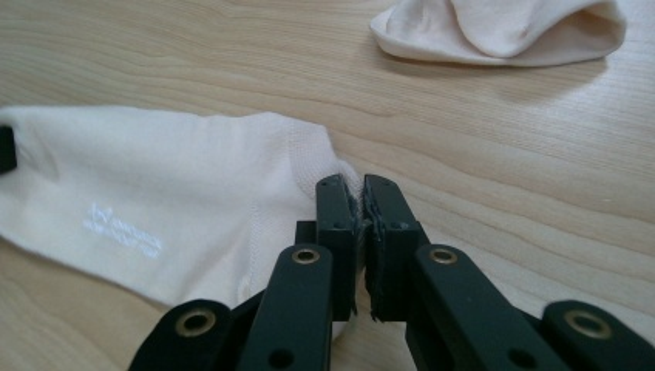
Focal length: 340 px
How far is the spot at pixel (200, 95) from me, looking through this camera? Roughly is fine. ~19 centimetres
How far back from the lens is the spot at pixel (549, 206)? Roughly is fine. ~12 centimetres
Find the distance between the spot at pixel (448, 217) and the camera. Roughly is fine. ~12 centimetres
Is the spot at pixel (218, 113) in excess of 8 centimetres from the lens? yes
